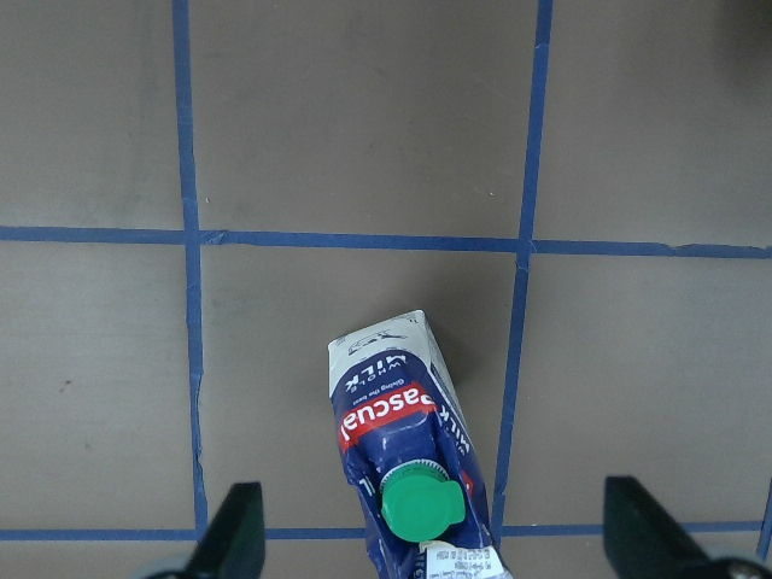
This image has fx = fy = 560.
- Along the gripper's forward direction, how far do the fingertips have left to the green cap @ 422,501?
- 73 millimeters
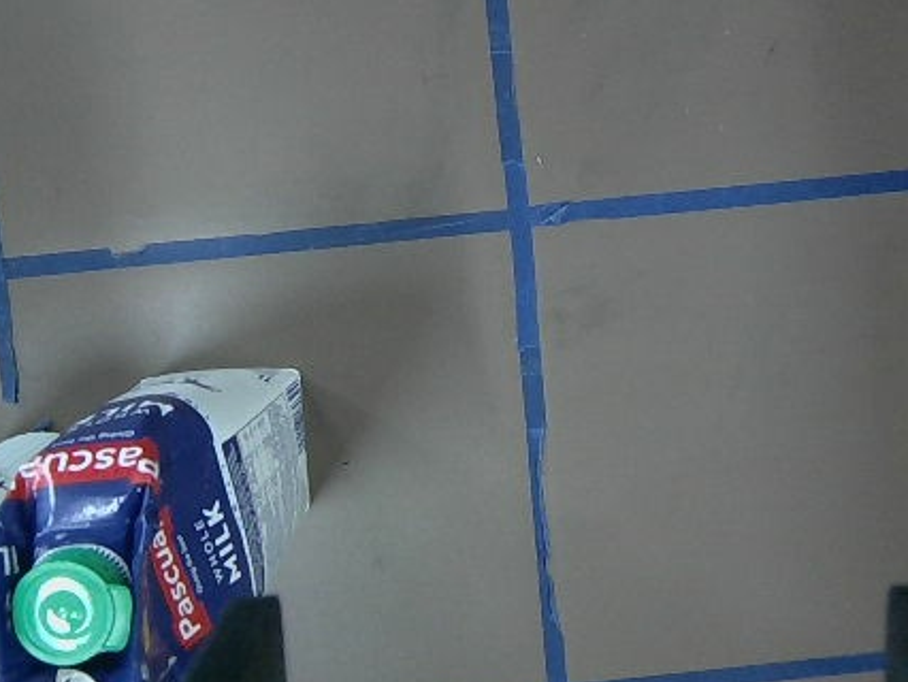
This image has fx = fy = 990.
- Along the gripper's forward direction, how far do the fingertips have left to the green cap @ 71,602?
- 120 millimeters
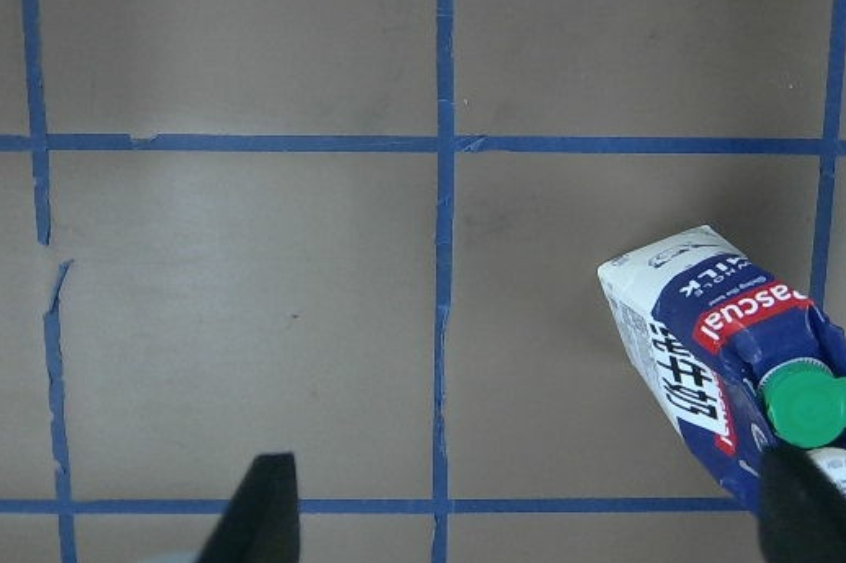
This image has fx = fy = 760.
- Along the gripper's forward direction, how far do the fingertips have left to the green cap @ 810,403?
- 129 millimeters
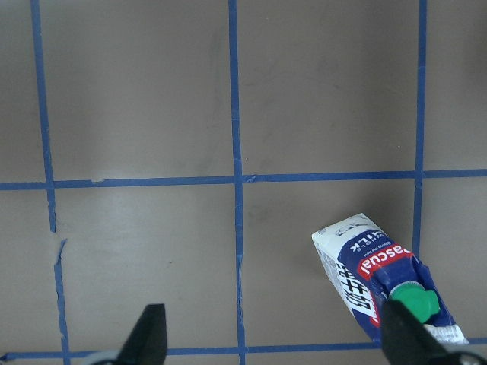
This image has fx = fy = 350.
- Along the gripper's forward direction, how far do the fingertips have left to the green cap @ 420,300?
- 121 millimeters
